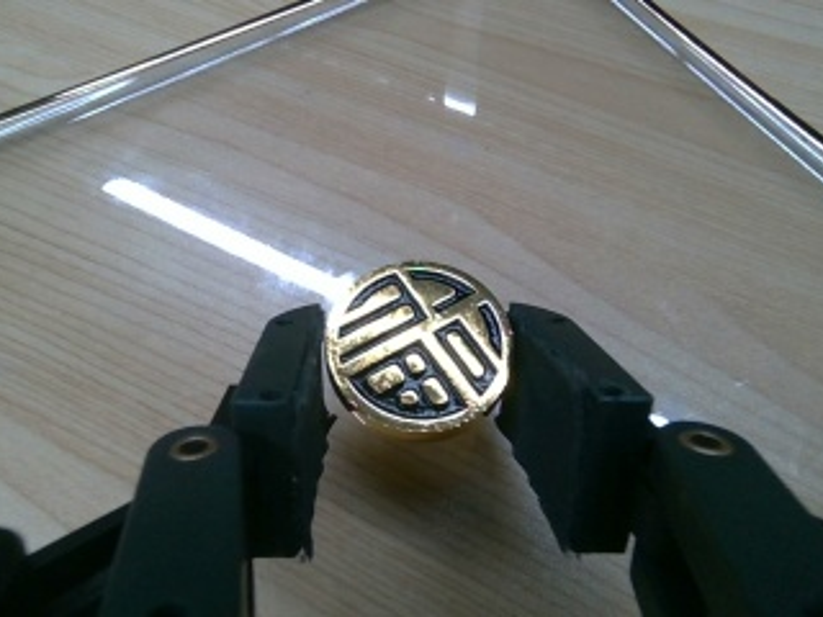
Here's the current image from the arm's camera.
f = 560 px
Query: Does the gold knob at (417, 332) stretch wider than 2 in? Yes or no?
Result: no
